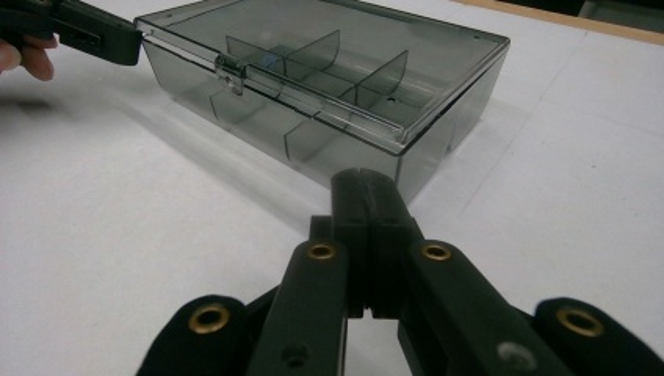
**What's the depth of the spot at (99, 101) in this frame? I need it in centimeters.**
Approx. 23.9 centimeters

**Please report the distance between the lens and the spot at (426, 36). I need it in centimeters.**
Approx. 21.4 centimeters

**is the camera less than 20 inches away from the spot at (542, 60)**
Yes

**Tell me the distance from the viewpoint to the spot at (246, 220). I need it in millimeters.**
Approx. 162 millimeters

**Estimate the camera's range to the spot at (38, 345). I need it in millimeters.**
Approx. 123 millimeters

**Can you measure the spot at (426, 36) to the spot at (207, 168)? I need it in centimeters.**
Approx. 15.6 centimeters

